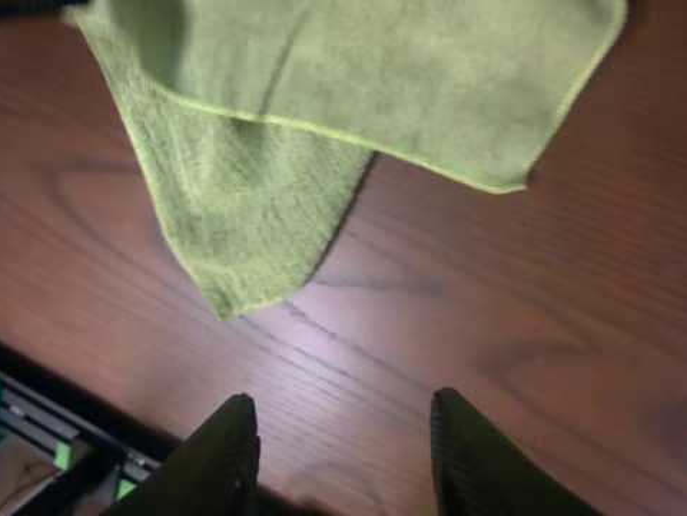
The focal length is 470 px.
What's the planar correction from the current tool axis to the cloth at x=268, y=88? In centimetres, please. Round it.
Go 4 cm left and 5 cm up.
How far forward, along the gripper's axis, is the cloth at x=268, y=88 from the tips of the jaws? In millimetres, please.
Roughly 191 mm.
